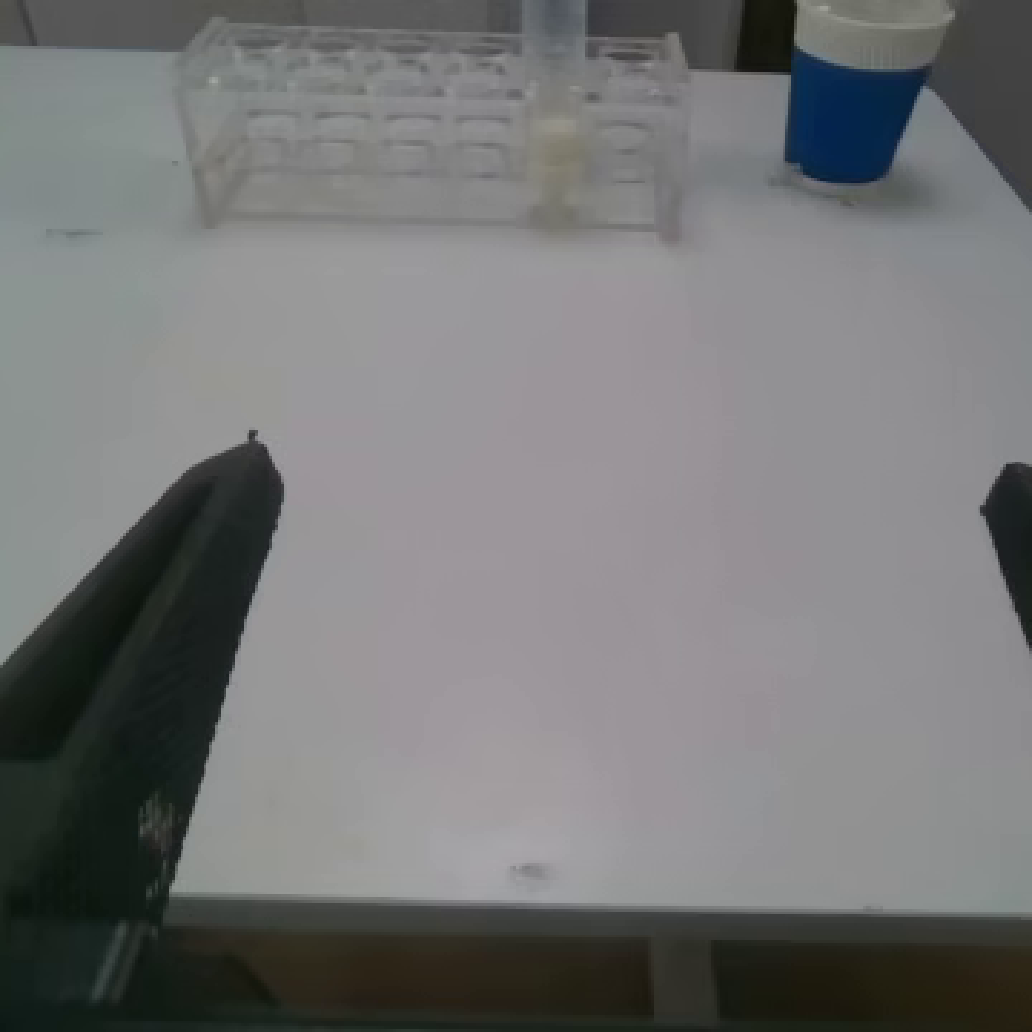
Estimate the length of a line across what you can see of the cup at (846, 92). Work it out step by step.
Actual span ≈ 6.2 cm
Edges: (793, 88), (916, 98)
Span in pixels = √((916 - 793)² + (98 - 88)²) = 123 px
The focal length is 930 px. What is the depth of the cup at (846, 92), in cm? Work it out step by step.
Depth = focal length × actual span / span in pixels = 930 × 6.2 / 123 = 46.9 cm
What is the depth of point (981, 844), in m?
0.241
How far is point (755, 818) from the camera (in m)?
0.244
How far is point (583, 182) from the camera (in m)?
0.465
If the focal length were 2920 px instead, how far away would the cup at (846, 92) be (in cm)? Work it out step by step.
Depth = focal length × actual span / span in pixels = 2920 × 6.2 / 123 = 147.2 cm
